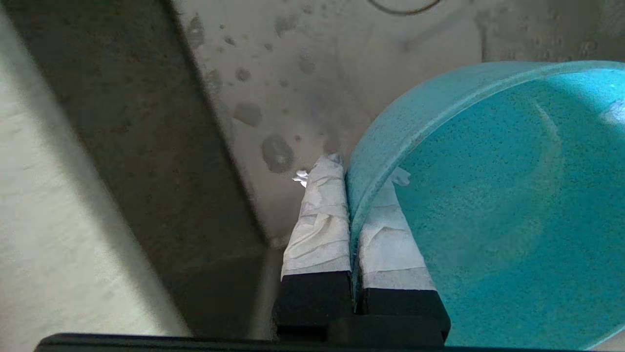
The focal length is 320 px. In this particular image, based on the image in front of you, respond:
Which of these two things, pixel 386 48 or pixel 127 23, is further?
pixel 386 48

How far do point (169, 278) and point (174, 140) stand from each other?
0.347 ft

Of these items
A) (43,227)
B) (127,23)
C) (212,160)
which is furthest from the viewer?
(212,160)

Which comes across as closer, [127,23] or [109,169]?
[109,169]

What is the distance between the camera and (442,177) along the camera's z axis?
0.568ft

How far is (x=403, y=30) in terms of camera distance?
1.090 ft

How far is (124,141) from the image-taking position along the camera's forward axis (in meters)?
0.177

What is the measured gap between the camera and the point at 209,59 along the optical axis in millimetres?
317

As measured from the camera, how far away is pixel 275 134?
1.145 ft

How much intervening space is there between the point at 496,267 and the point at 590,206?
0.056 m

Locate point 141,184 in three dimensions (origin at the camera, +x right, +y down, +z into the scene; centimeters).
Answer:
(-9.8, 0.3, 18.0)

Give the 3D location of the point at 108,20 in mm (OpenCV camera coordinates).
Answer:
(-127, -99, 195)

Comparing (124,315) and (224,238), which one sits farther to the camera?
(224,238)

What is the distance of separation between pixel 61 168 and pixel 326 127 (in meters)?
0.258

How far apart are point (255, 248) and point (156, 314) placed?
0.190 meters

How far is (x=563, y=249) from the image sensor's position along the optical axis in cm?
16.9

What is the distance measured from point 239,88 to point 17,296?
24.5 centimetres

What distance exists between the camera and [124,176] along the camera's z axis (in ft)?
0.550

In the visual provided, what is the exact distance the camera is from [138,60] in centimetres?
21.9

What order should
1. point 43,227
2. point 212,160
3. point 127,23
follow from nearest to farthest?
1. point 43,227
2. point 127,23
3. point 212,160

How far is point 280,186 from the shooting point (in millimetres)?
368

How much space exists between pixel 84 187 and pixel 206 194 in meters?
0.128

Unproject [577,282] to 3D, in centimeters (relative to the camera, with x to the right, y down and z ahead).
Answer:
(13.6, 5.3, 16.1)
